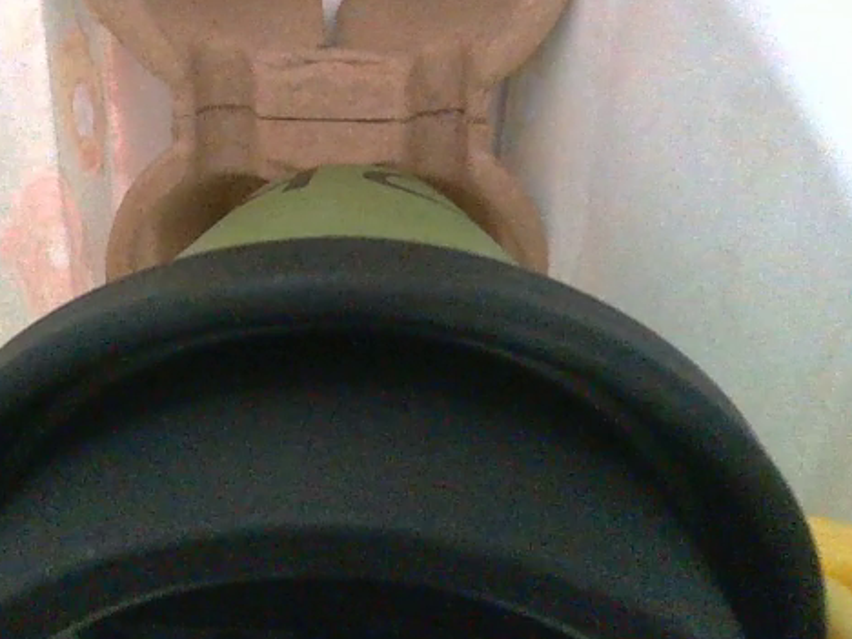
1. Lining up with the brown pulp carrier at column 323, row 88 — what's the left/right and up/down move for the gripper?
0.002 m to the left, then 0.038 m up
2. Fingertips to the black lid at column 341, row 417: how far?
0.048 m
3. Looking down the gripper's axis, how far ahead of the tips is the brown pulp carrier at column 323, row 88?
0.080 m
